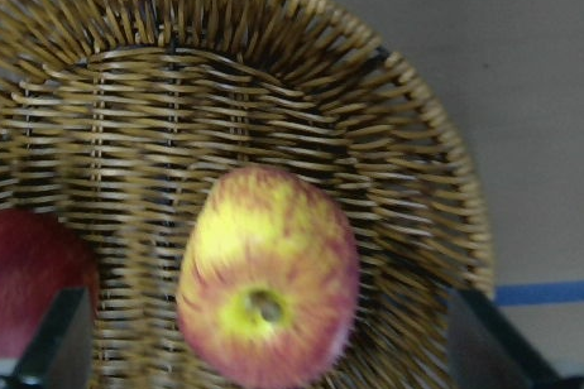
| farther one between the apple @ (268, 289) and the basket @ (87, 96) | the basket |
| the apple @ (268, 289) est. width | 6.6 cm |
